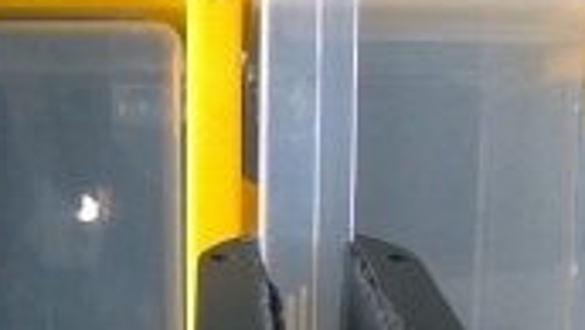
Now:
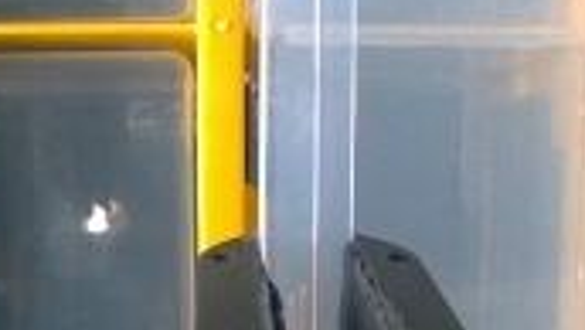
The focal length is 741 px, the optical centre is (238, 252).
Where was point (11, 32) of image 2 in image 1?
out of view
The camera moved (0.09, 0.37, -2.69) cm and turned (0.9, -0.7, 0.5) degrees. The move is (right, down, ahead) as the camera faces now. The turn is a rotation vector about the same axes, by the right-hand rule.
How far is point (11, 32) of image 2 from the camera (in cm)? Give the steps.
Same point in image 1: out of view, so can't triangulate
Depth ≈ 18.8 cm
